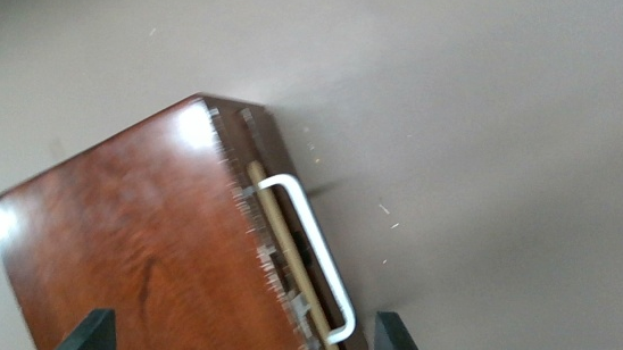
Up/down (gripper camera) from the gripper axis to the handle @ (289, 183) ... up
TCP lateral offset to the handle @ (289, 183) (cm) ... right: 2.4
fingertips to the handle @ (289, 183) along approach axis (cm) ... 24.8
